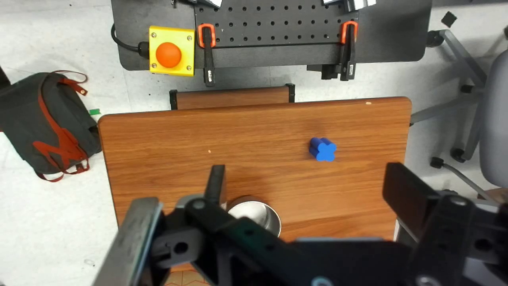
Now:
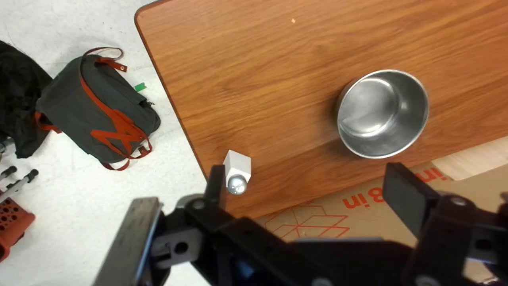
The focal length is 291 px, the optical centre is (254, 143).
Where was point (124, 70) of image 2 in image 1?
[83, 93]
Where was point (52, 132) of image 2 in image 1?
out of view
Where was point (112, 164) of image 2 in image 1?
[45, 175]
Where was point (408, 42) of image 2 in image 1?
[282, 181]
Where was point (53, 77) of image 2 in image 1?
[12, 82]
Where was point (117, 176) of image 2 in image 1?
[46, 185]
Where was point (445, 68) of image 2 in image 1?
[303, 202]
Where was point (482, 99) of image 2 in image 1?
[324, 226]
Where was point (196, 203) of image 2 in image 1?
on the gripper
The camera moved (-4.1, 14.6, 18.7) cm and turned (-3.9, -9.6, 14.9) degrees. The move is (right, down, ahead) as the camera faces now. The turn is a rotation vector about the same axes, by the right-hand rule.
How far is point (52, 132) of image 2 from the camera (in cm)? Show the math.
Same point in image 1: out of view, so can't triangulate
Depth ~ 112.3 cm
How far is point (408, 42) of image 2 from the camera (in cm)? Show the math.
Same point in image 1: (282, 181)
Lens distortion: small
With the camera's turn undone = (282, 181) rotated by (3.9, 9.6, -14.9) degrees = (338, 147)
Parallax in y = 147 - 42 = 105 px
Pixels from centre = 147 - 143 = 4 px
Depth = (focal length * move down - pixels from centre * move ahead) / parallax = (291 * 14.6 - 4 * 18.7) / 105 = (4248.6 - 74.8) / 105 = 4173.8 / 105 = 39.8 cm
